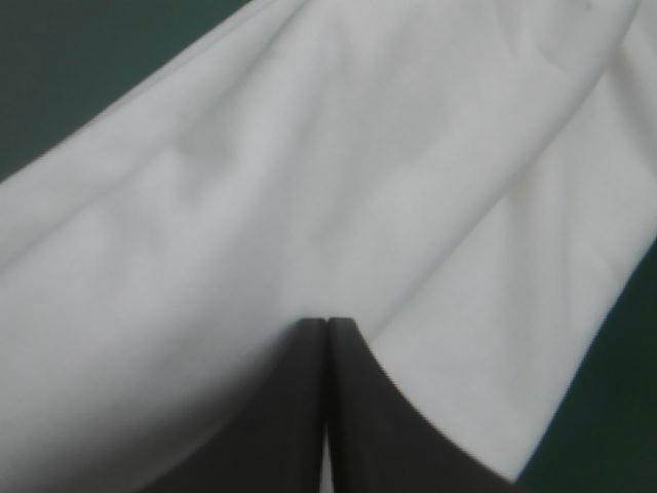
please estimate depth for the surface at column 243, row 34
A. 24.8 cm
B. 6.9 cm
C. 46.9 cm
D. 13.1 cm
D.
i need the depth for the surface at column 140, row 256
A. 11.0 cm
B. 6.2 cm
A.
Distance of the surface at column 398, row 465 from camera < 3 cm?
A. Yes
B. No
B.
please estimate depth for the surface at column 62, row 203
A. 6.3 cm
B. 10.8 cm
B.
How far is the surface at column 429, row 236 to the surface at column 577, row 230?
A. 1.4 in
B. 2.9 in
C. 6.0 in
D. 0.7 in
B.
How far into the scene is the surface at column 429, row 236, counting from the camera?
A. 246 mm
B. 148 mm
B.
